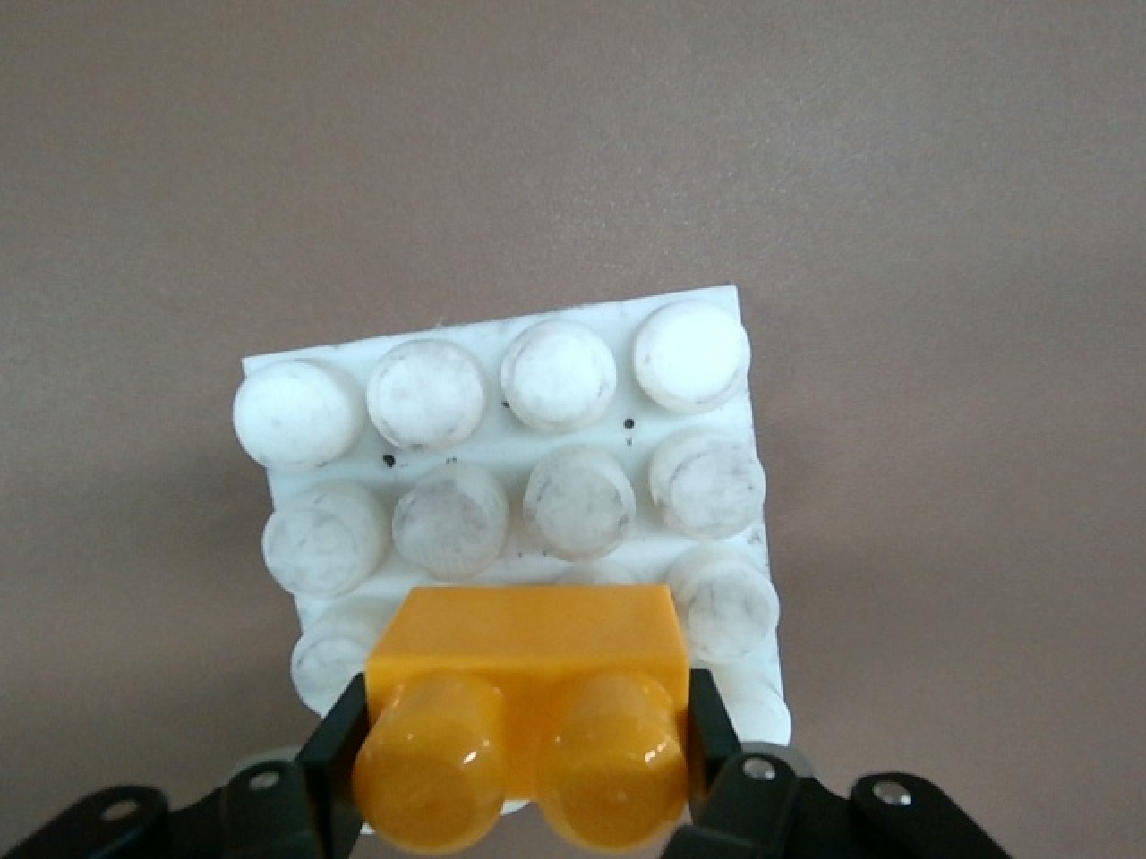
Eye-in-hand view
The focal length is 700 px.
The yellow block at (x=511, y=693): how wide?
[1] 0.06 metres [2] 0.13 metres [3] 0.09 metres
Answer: [1] 0.06 metres
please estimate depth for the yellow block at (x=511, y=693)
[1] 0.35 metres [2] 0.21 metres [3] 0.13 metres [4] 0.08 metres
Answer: [3] 0.13 metres
